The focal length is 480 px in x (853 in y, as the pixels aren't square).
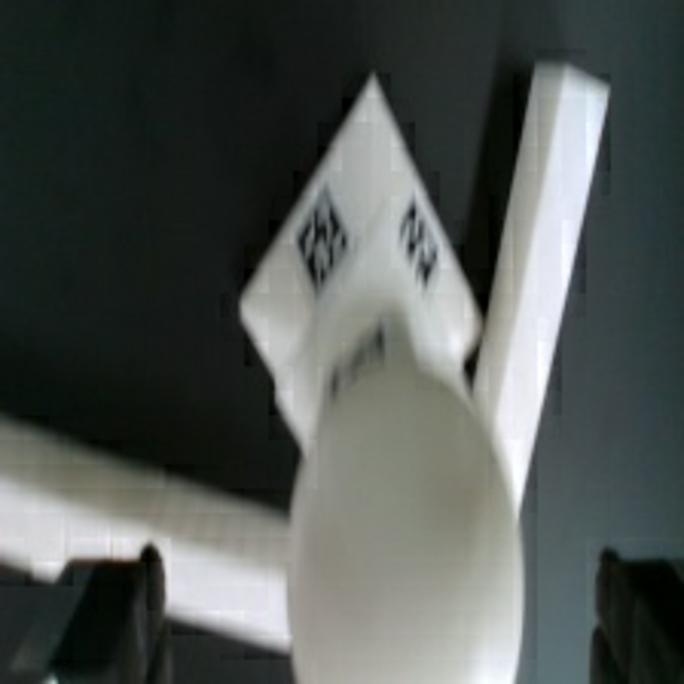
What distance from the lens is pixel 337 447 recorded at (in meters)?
0.111

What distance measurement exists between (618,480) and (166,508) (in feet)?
0.784

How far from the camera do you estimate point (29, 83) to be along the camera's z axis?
0.214m

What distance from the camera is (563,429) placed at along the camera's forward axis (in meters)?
0.260

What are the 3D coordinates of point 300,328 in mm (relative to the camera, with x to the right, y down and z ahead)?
(-21, -2, 220)

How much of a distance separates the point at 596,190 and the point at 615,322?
0.041m

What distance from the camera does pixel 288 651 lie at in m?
0.273

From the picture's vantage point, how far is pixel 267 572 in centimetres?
23.2

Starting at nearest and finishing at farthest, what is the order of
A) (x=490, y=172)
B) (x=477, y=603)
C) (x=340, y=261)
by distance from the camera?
(x=477, y=603), (x=340, y=261), (x=490, y=172)

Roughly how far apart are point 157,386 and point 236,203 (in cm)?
6.6

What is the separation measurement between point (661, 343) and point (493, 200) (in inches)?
4.08

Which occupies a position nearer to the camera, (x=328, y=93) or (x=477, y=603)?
(x=477, y=603)

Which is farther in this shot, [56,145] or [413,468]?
[56,145]

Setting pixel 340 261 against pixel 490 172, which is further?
pixel 490 172

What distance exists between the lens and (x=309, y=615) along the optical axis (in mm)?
109

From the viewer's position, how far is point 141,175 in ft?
0.733

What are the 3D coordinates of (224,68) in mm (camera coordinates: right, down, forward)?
(-55, -68, 218)

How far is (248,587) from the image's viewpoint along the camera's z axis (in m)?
0.232

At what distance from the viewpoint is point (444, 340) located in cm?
23.0

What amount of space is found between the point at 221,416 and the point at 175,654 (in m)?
0.085

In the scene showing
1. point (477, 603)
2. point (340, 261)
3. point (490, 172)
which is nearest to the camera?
point (477, 603)

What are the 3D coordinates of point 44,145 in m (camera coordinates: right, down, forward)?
(-0.137, -0.049, 0.218)

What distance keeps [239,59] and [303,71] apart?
29 millimetres
